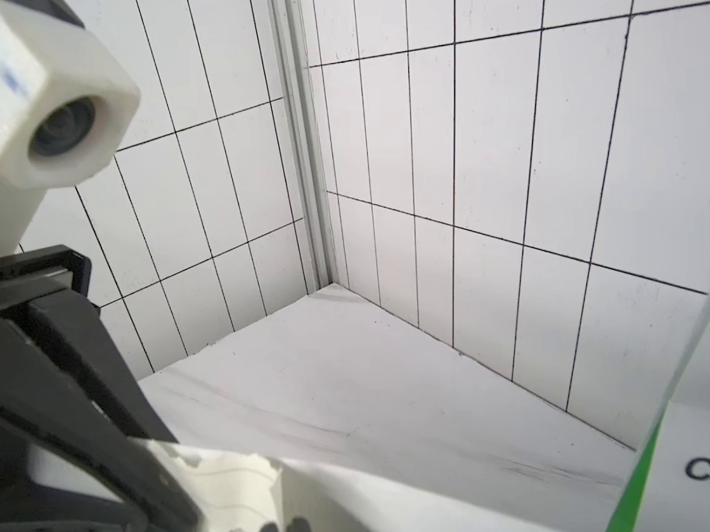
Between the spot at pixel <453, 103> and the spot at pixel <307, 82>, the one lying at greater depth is the spot at pixel <307, 82>.
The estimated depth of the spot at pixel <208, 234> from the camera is 59.3 cm.
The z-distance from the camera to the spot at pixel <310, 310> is 63.5 cm.
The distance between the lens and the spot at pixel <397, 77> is 49.1 cm.
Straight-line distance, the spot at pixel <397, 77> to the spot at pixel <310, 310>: 31.0 cm.
